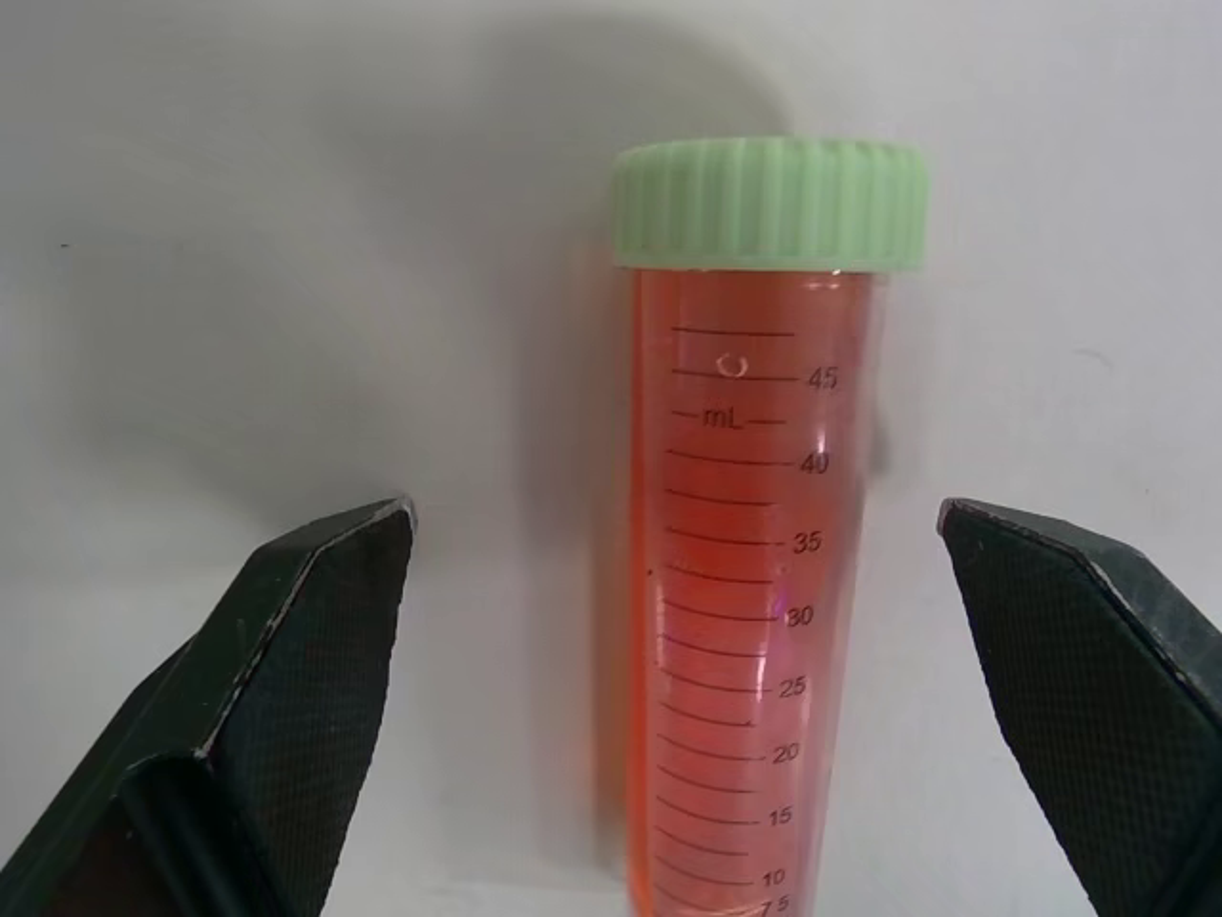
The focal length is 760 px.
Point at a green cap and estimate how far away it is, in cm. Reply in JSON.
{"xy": [749, 201], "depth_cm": 7.3}
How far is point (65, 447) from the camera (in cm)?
9.4
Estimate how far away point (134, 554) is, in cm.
9.9
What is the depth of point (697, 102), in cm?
9.1
